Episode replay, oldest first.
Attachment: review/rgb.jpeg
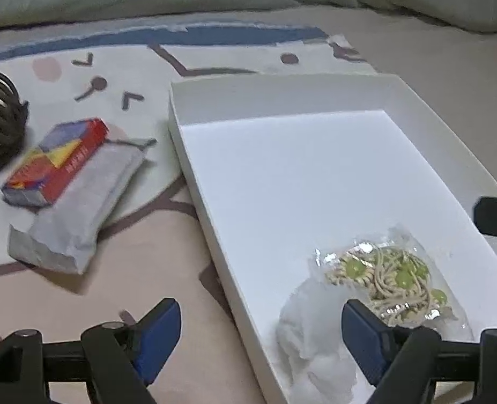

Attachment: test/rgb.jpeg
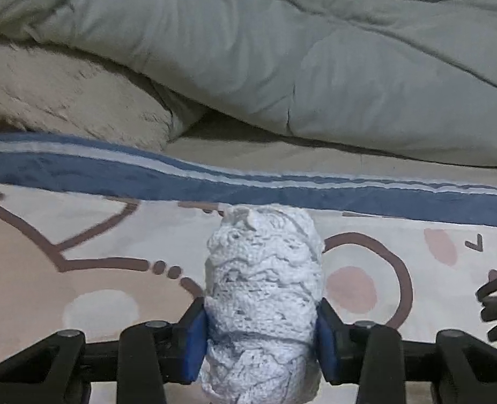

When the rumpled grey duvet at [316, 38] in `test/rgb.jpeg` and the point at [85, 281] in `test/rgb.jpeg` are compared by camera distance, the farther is the rumpled grey duvet at [316, 38] in `test/rgb.jpeg`.
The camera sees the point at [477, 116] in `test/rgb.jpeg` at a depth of 49.9 cm.
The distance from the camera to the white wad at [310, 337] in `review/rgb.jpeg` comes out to 21.5 cm.
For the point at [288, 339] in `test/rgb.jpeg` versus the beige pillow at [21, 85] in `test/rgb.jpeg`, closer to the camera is the point at [288, 339] in `test/rgb.jpeg`.
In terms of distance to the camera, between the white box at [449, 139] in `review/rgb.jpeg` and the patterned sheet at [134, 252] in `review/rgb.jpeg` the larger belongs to the white box.
